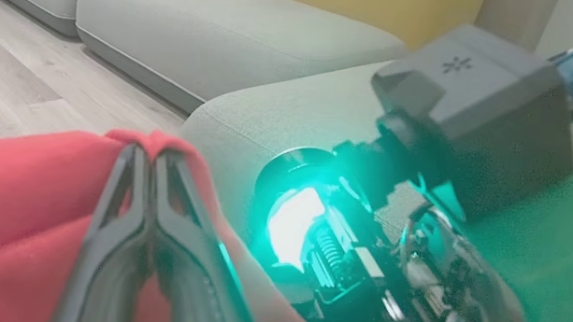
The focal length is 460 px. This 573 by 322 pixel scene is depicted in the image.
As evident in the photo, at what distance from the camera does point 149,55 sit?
1.48 meters

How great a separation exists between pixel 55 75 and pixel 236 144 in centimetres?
118.6

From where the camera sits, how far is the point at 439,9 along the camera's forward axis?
1.60 meters

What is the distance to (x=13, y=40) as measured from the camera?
1785mm

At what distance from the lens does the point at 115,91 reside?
61.13 inches

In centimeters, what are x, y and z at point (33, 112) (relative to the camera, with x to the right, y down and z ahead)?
(-77.7, -14.1, 128.4)

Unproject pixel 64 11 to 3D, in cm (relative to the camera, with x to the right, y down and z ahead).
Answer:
(-97.2, -66.1, 182.4)

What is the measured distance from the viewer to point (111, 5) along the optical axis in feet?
5.21

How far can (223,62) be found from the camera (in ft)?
4.16

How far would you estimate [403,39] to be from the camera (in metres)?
1.65

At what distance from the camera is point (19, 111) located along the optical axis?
126.4 cm

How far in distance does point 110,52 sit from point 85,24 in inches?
8.70

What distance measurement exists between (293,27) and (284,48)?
0.456 ft

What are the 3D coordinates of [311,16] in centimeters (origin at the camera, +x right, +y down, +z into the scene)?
(7.9, -45.2, 145.4)

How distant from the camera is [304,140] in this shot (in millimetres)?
684

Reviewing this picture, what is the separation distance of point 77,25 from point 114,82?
1.340ft
